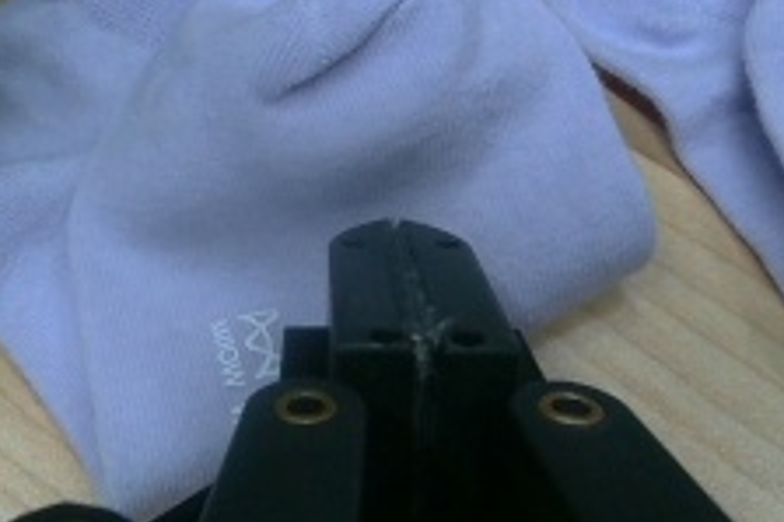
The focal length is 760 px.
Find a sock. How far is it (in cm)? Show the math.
Position in the image: (365, 89)
Endpoints: (79, 300), (580, 56)
Size in the image = √((580 − 79)² + (300 − 56)²) = 557 px
True size ≈ 8.1 cm
Depth = focal length × true size / size in the image = 760 × 8.1 / 557 = 11.1 cm
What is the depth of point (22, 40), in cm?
13.9
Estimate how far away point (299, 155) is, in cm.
10.8
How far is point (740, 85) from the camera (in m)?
0.12
